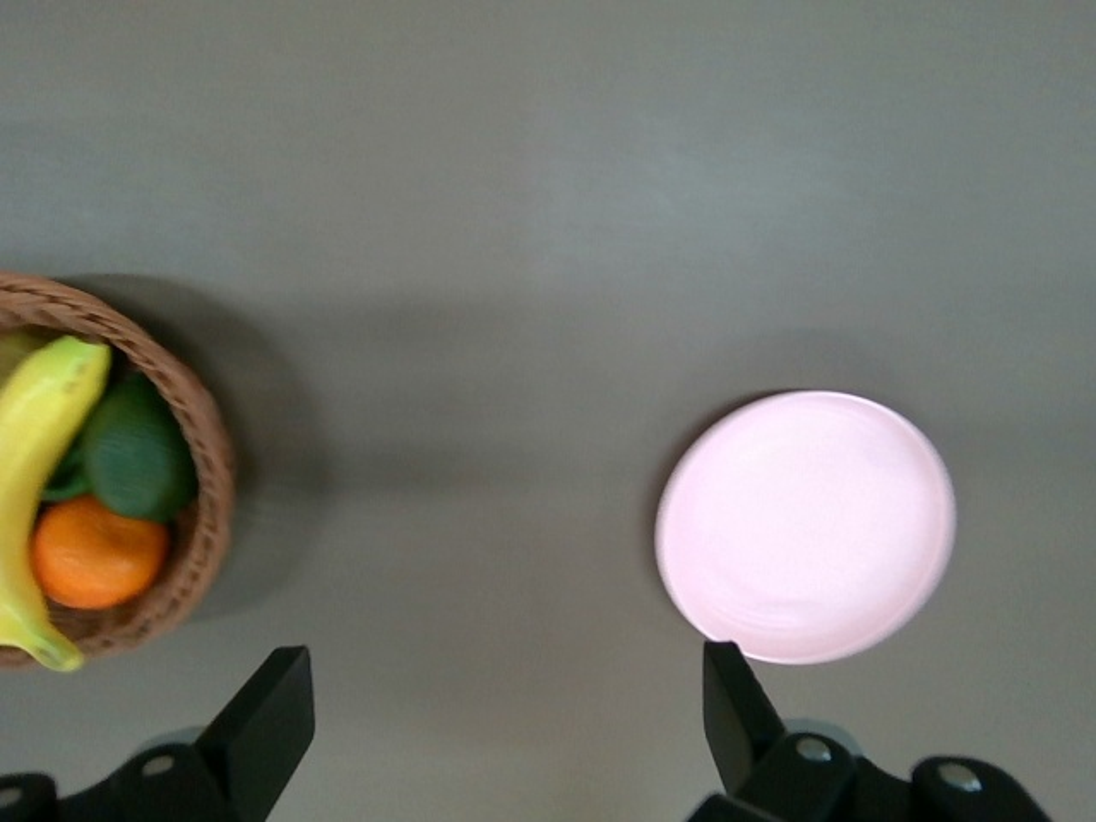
<question>Where would you grab the banana, its left or right side, to pull it in toward the middle of the image?</question>
<answer>Right.</answer>
<question>To move the basket at pixel (31, 300) toward the frame edge it is already nearest, should the wrist yaw right or left?</question>
<answer>Right.</answer>
